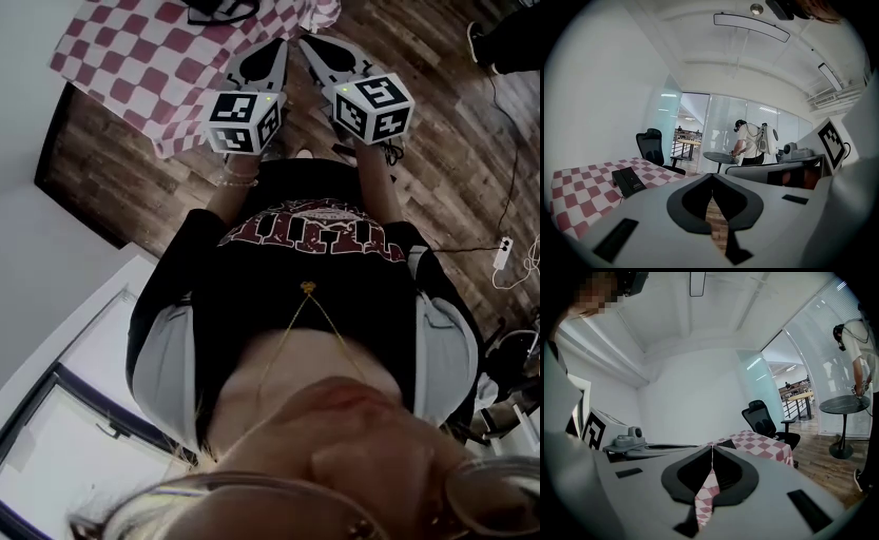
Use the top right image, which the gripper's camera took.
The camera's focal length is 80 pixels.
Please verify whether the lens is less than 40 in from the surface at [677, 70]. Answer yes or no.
no

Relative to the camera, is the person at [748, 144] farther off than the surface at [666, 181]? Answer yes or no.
yes

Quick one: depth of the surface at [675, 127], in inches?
91.2

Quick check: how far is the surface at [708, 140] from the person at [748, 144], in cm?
125.9

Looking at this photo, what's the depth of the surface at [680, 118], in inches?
116.3

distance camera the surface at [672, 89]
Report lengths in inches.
68.7

